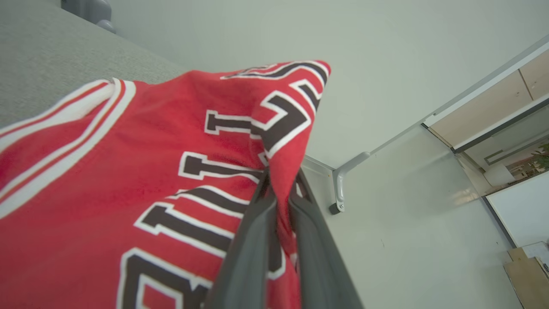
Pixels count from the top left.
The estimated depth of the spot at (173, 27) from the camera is 53.5 centimeters.
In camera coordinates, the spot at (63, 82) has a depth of 19.6 centimeters.
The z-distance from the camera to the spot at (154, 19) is 52.1 centimeters.
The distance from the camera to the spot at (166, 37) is 55.4 centimeters.
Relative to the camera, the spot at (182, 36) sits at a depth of 55.3 centimeters.
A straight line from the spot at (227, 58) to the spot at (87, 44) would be 38.9 centimeters long.
